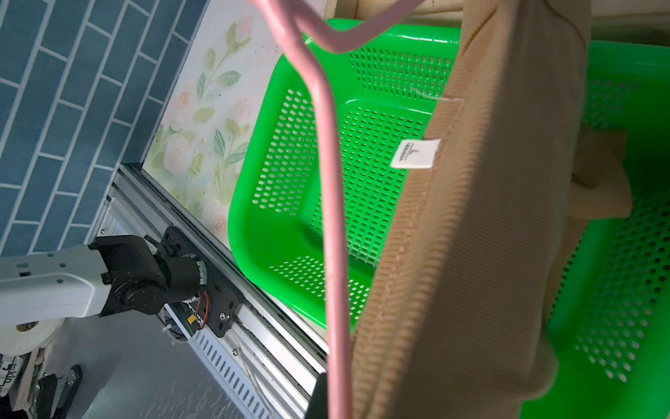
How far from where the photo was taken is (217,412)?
44.2 cm

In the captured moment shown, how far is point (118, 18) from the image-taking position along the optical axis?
0.51m

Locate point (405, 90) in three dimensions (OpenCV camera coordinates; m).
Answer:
(0.080, -0.125, 0.344)

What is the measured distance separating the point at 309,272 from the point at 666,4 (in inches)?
14.68

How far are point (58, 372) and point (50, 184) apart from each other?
0.38m

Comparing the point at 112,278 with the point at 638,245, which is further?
the point at 112,278

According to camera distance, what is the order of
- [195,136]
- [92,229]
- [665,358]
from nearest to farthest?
1. [665,358]
2. [195,136]
3. [92,229]

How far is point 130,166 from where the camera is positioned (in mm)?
620

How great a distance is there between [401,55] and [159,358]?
55.6cm

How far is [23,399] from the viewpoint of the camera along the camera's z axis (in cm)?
63.9

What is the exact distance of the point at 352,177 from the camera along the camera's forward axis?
1.260ft

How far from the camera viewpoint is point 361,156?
0.38 m

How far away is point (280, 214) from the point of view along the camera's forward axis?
0.38m

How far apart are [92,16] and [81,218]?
344 mm

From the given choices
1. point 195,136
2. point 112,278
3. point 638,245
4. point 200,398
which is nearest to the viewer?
point 638,245

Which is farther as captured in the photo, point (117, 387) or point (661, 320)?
point (117, 387)

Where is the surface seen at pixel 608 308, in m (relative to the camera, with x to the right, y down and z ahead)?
(0.217, 0.073, 0.243)

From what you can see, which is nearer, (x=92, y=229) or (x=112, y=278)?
(x=112, y=278)

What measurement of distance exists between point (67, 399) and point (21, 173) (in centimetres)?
40.5

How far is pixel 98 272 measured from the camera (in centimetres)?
32.6

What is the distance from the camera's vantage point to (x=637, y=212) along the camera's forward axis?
0.819 ft

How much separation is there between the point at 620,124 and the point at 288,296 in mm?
312

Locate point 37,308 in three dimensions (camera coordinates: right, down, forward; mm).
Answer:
(-285, 88, 292)
